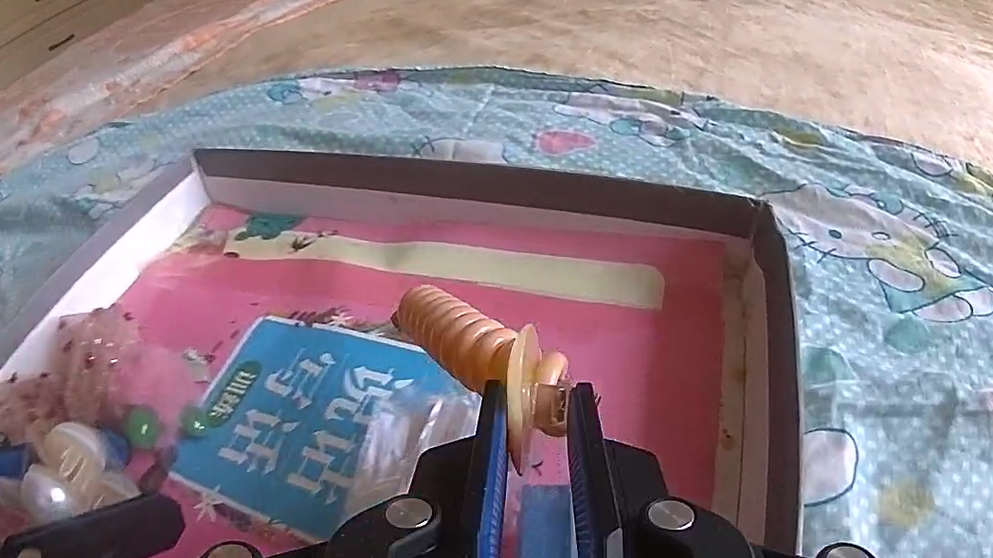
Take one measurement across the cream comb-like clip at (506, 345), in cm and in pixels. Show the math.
Real size ≈ 2.1 cm
Endpoints: (462, 383), (531, 325)
Apparent size = √((531 − 462)² + (383 − 325)²) = 90 px
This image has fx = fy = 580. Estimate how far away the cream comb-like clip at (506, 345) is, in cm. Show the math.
Depth = focal length × real size ÷ apparent size = 580 × 2.1 ÷ 90 = 13.5 cm
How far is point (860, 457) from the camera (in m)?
0.160
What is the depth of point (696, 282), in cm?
23.4
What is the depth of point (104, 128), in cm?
42.9
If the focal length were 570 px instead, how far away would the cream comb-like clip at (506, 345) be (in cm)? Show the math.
Depth = focal length × real size ÷ apparent size = 570 × 2.1 ÷ 90 = 13.3 cm
